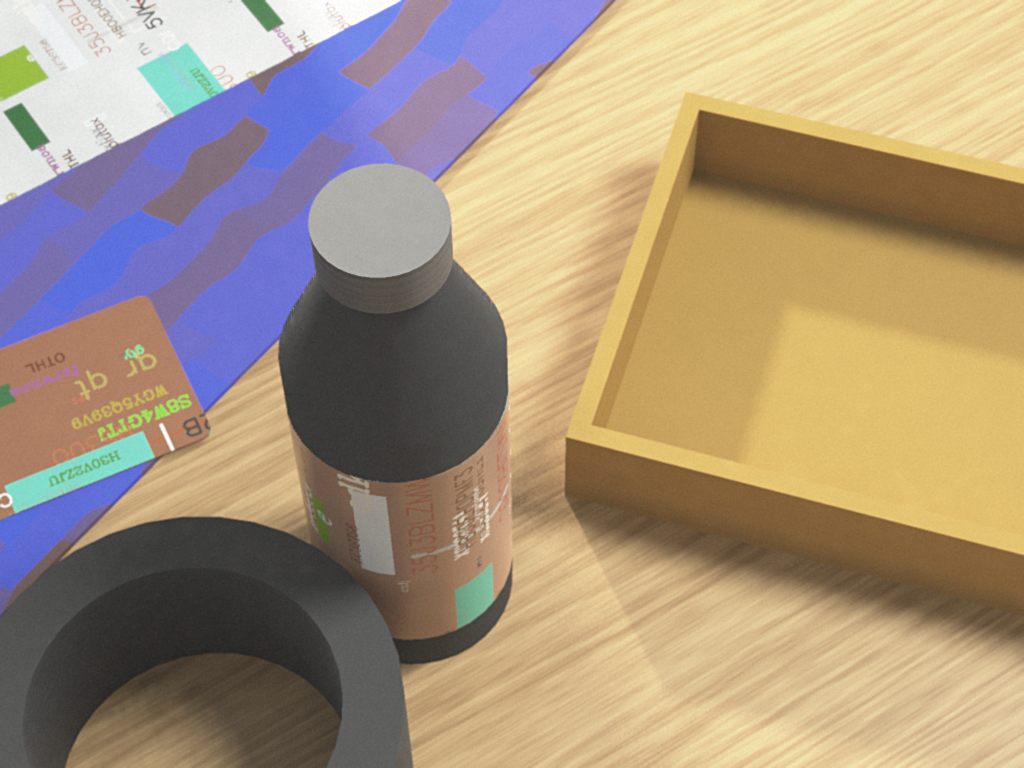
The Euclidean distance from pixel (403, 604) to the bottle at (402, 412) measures 3.3 in.
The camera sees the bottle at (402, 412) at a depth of 18.9 in.
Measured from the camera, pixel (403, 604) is 21.6 in away.
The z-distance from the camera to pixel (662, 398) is 24.3 in.
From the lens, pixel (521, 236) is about 25.7 in away.
